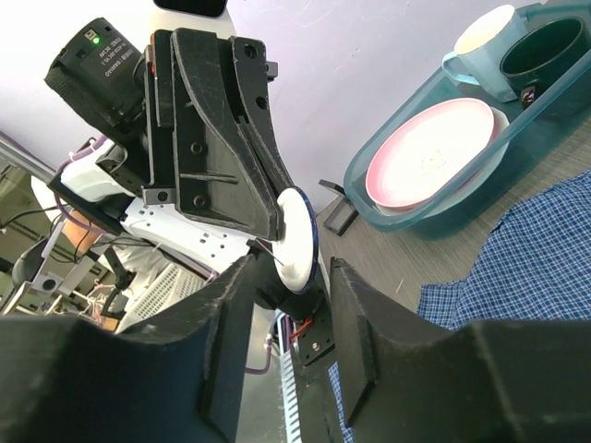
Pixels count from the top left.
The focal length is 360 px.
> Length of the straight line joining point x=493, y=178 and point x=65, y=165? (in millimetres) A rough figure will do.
563 mm
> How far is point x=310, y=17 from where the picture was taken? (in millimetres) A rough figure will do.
658 mm
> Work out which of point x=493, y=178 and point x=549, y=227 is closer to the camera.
point x=549, y=227
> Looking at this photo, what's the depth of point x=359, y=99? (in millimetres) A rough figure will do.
736 mm
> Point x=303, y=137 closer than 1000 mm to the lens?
yes
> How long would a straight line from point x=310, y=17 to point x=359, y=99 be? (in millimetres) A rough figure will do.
180 mm
